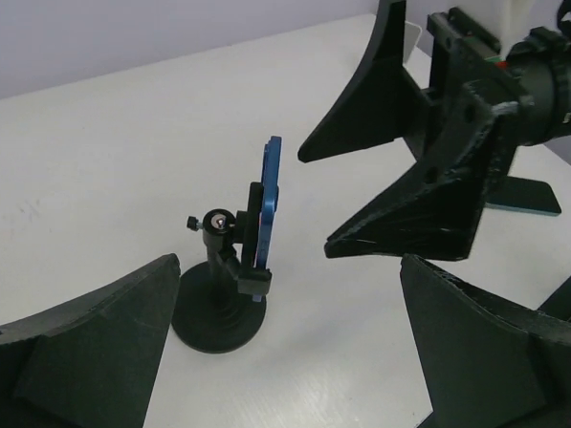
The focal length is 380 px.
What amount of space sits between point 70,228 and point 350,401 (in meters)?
0.395

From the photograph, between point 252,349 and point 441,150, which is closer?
point 441,150

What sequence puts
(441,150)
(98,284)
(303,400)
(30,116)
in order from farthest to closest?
(30,116), (98,284), (303,400), (441,150)

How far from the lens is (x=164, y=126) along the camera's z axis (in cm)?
59.7

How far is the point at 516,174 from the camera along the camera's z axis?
0.644 meters

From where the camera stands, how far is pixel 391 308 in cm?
46.8

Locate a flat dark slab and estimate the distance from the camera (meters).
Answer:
(533, 196), 0.607 meters

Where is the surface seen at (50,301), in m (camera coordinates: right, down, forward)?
(-0.263, 0.098, 0.420)

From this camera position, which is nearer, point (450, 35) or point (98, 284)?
point (450, 35)

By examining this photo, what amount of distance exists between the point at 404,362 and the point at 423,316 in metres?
0.354

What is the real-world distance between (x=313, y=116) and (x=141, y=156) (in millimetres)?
293

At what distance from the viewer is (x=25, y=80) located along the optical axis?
0.592 metres

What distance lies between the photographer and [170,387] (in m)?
0.386

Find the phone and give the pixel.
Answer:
(266,199)

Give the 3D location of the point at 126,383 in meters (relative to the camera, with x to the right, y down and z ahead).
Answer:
(-0.044, 0.047, 0.103)

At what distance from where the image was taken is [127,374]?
0.103m

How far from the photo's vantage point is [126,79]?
2.134 ft

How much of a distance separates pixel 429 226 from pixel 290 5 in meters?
0.714

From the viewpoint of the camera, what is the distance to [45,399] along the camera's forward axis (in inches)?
2.76
